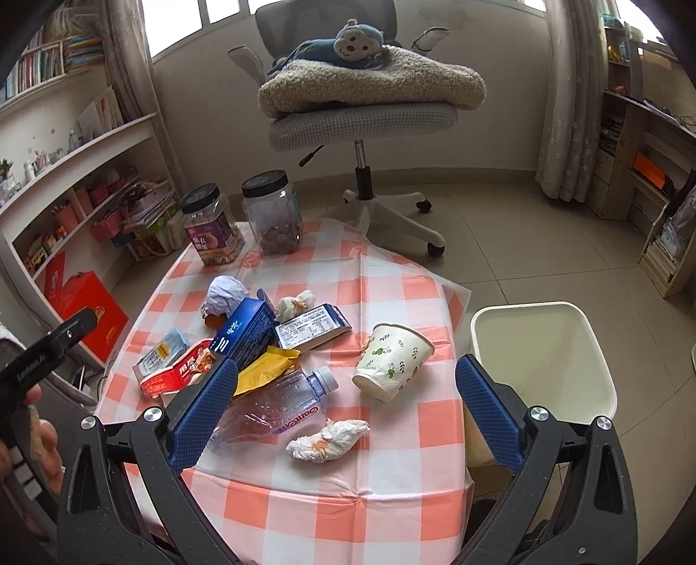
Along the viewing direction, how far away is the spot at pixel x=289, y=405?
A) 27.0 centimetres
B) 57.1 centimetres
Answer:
A
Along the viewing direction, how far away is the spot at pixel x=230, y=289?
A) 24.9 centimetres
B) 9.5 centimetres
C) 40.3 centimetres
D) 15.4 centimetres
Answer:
C
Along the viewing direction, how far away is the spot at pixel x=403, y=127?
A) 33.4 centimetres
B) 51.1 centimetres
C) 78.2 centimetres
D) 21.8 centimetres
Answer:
B
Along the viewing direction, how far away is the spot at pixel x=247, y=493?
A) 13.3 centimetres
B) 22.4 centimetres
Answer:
B
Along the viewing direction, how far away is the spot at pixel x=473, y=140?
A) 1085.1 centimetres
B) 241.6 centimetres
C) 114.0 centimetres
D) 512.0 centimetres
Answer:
C
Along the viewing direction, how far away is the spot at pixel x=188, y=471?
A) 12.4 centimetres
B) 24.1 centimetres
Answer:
B
